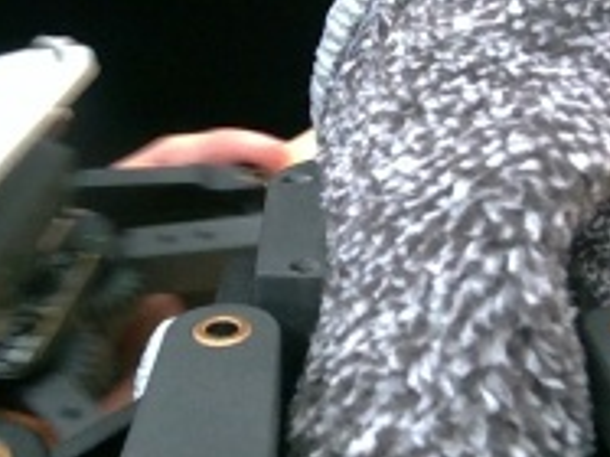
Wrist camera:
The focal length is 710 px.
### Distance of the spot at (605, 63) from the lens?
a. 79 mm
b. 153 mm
a

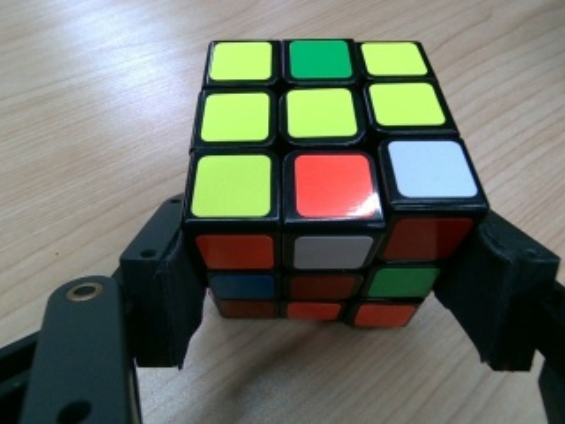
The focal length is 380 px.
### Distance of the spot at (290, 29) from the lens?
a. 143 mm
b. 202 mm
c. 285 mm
b

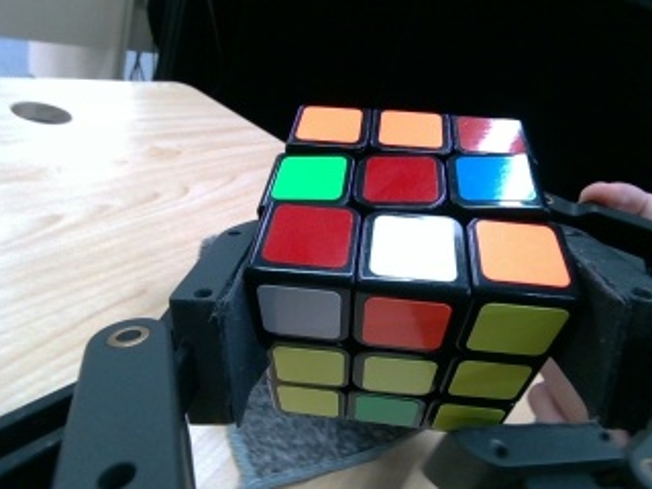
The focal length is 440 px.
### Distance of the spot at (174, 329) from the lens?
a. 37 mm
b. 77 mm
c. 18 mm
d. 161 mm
b

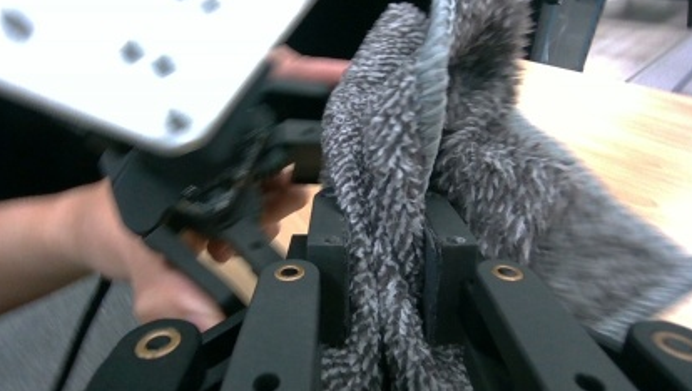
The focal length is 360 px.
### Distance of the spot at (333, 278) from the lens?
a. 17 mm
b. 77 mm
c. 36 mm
b

